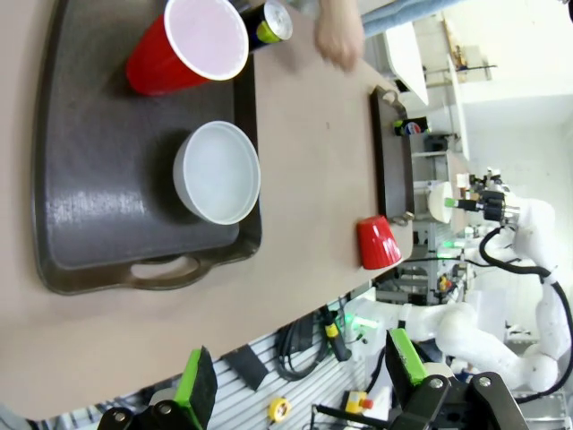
Camera-to-surface at 201,308 range in centimeters? 41.2 centimetres.
Say how much deeper the surface at 472,107 sits than the surface at 166,186. In centimeters, please. 266.2 centimetres.
Please determine how far apart the surface at 527,292 and the surface at 166,186 are. In centimeters, please. 405.7 centimetres.
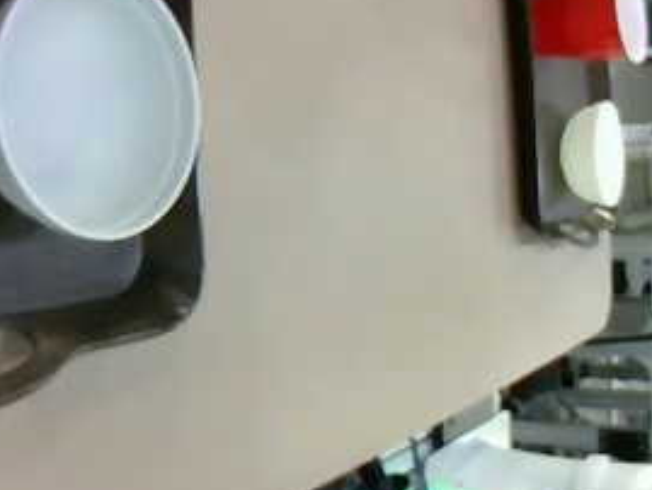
Camera-to-surface at 316,435 range in centimeters? 59.0 centimetres.
Say how much deeper the surface at 585,396 sits than the surface at 61,340. In centimeters, please. 238.4 centimetres.
Please determine how far apart the surface at 585,396 and the surface at 20,20 are. In centimeters, please. 267.7 centimetres.
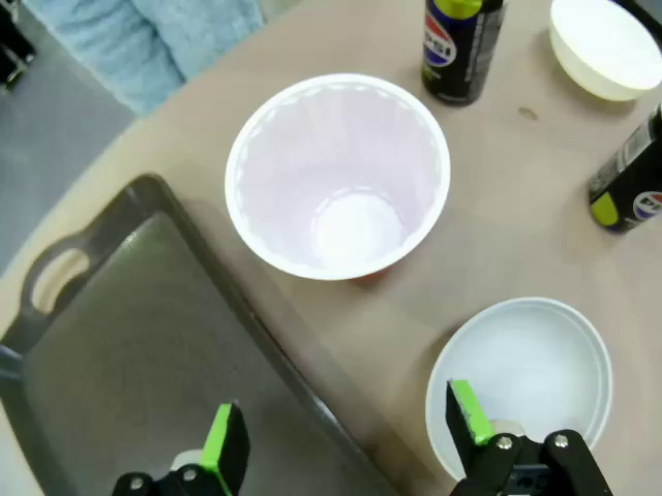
Camera-to-surface at 215,126 range in centimeters? 28.1 centimetres.
Please determine how far apart the surface at 643,225 and the surface at 40,152 are. In centimeters, please. 180.2 centimetres.
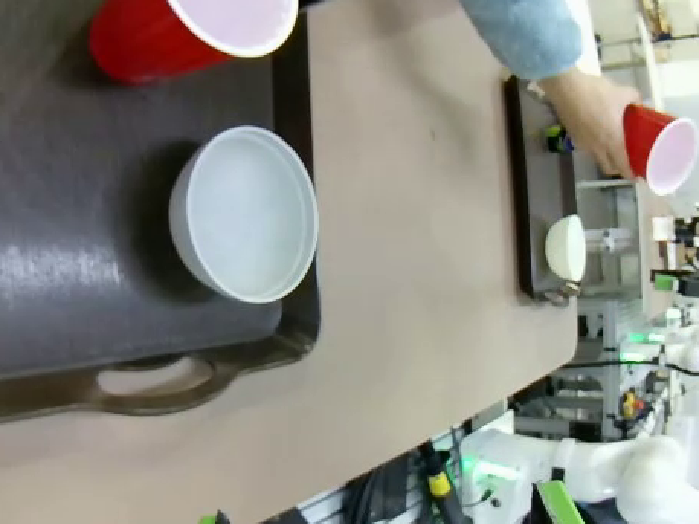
Camera-to-surface at 359,449 range in centimeters? 53.1 centimetres.
Please determine how far apart the surface at 606,356 and the surface at 353,20 are. In centimeters, please. 210.3 centimetres.
